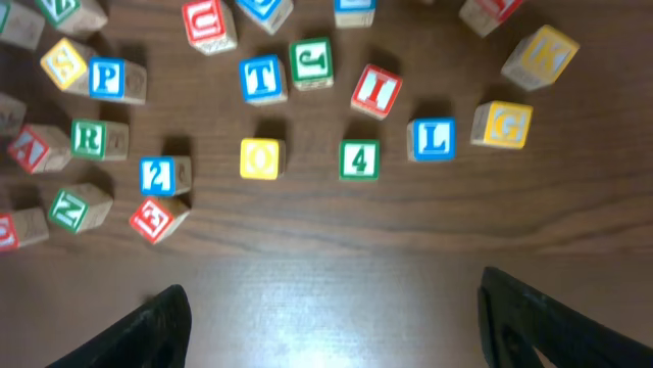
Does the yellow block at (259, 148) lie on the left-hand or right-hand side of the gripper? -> Left, no doubt.
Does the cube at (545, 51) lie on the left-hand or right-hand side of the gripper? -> Right, no doubt.
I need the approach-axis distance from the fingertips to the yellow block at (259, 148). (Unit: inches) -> Close to 6.9in.
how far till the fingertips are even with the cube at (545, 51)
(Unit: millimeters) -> The cube at (545, 51) is 184mm ahead.
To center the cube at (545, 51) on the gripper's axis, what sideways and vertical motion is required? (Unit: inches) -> It's 6.3in right and 2.3in up.
